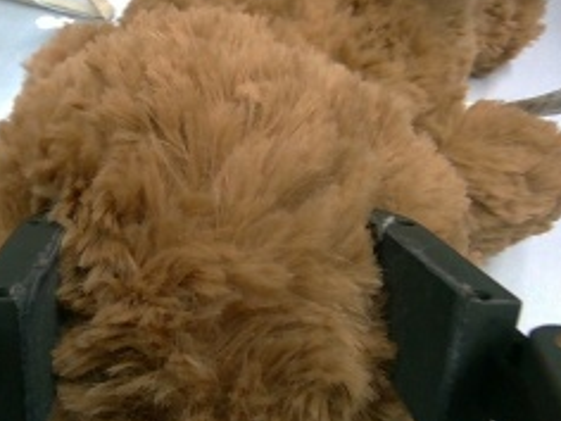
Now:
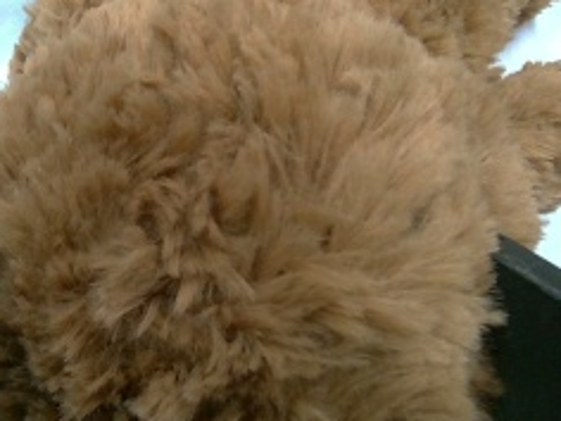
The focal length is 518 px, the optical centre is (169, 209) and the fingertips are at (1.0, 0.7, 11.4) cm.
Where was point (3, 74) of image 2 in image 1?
[14, 107]
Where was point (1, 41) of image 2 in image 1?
[10, 74]
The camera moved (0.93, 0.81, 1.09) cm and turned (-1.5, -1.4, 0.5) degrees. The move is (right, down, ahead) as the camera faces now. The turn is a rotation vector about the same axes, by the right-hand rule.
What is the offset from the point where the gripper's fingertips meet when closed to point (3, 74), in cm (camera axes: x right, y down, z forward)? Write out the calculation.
In image 1: (14, 107)
Lens distortion: small
Corrected for the turn = (14, 107) rotated by (1.5, 1.4, -0.5) degrees = (26, 95)
Parallax in x = 26 − 3 = 23 px
Pixels from centre = 26 − 169 = -143 px
Depth = (focal length × move right − pixels from centre × move ahead) ÷ parallax = (518 × 0.93 − (-143) × 1.09) ÷ 23 = (481.74 − (-155.87)) ÷ 23 = 637.61 ÷ 23 = 27.7 cm
Right of the camera = (x − centre x) × depth ÷ focal length = (3 − 169) × 27.7 ÷ 518 = -8.9 cm
Down from the camera = (y − centre y) × depth ÷ focal length = (74 − 209) × 27.7 ÷ 518 = -7.2 cm
Offset = (right, down, depth) − fingertips = (-8.9, -7.2, 27.7) − (1.0, 0.7, 11.4) = (-9.9, -7.9, 16.3) cm
Would the fingertips close on that exact spot? no
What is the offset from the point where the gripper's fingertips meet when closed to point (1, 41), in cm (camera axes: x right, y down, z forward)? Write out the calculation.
In image 1: (10, 74)
Lens distortion: small
Corrected for the turn = (10, 74) rotated by (1.5, 1.4, -0.5) degrees = (21, 62)
Parallax in y = 62 − 41 = 21 px
Pixels from centre = 62 − 209 = -147 px
Depth = (focal length × move down − pixels from centre × move ahead) ÷ parallax = (518 × 0.81 − (-147) × 1.09) ÷ 21 = (419.58 − (-160.23)) ÷ 21 = 579.81 ÷ 21 = 27.6 cm
Right of the camera = (x − centre x) × depth ÷ focal length = (1 − 169) × 27.6 ÷ 518 = -9.0 cm
Down from the camera = (y − centre y) × depth ÷ focal length = (41 − 209) × 27.6 ÷ 518 = -9.0 cm
Offset = (right, down, depth) − fingertips = (-9.0, -9.0, 27.6) − (1.0, 0.7, 11.4) = (-10.0, -9.7, 16.2) cm
Would the fingertips close on that exact spot? no
